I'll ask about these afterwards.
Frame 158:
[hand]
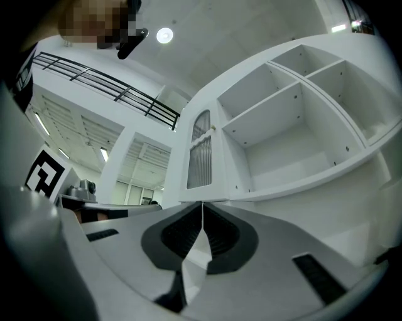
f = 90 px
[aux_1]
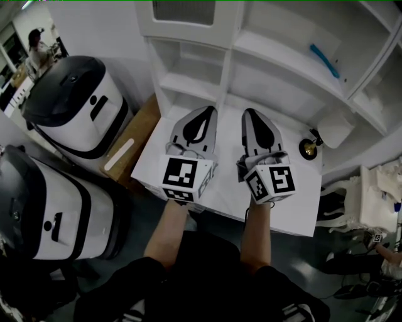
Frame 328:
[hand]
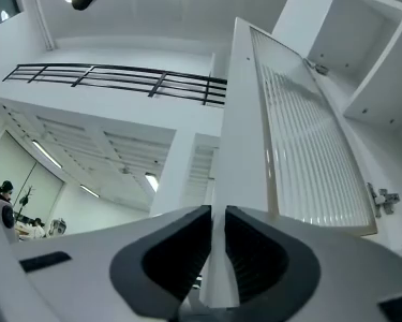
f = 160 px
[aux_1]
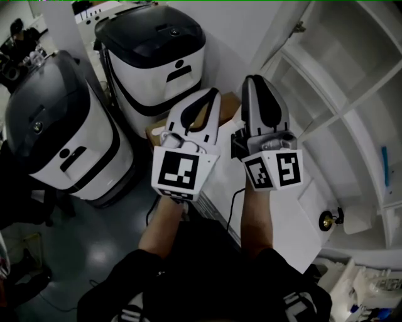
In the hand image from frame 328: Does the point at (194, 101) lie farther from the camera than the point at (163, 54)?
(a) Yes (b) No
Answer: (b)
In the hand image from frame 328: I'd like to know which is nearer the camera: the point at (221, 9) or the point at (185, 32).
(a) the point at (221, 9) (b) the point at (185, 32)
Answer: (a)
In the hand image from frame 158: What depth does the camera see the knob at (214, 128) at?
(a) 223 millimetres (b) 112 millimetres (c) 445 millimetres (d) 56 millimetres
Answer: (c)
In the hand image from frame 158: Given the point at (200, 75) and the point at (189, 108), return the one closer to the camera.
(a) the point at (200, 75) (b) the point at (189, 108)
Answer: (b)
